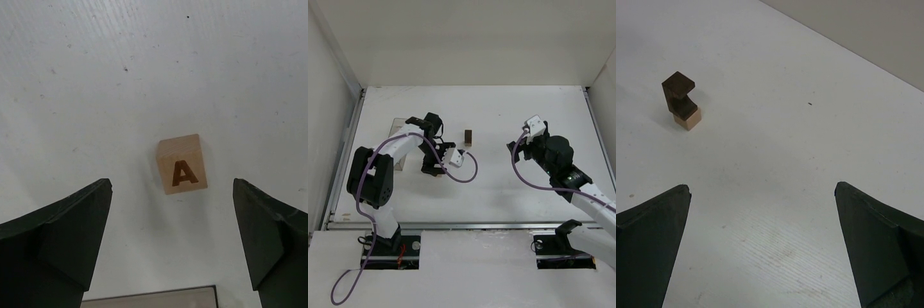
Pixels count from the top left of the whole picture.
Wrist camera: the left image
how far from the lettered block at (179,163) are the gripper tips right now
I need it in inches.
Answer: 0.5 inches
